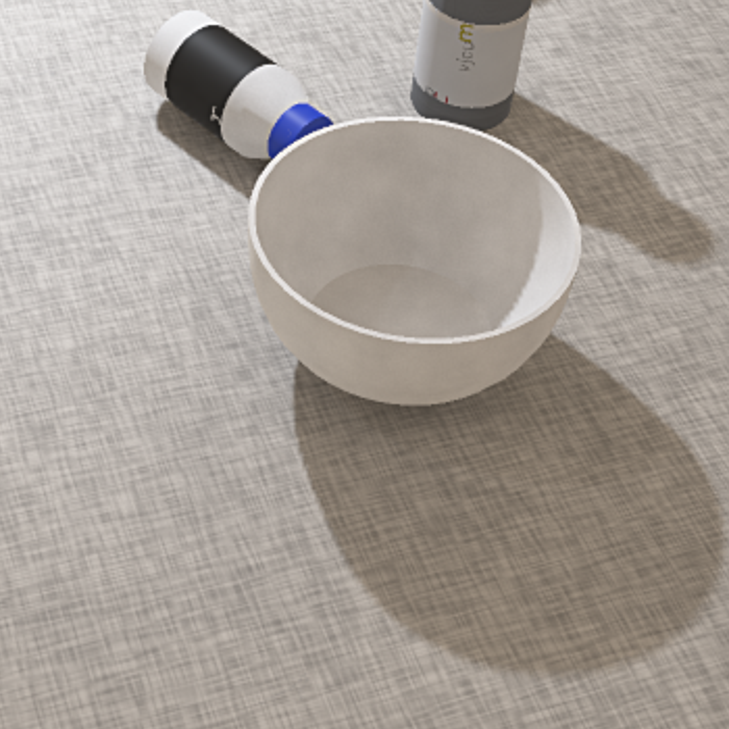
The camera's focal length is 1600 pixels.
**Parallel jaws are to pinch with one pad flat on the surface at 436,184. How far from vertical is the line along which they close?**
~74 degrees

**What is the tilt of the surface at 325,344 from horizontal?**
~85 degrees

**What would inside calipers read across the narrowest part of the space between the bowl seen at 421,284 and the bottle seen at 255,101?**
~1.6 inches

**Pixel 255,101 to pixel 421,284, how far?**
~4.5 inches

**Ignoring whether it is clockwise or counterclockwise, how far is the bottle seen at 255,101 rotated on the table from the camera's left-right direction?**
~44 degrees

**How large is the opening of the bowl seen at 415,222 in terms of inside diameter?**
~5.0 inches

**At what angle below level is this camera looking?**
~47 degrees

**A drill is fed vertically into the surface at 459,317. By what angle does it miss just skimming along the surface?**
~90 degrees

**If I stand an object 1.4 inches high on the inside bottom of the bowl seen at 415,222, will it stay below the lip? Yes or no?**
Yes

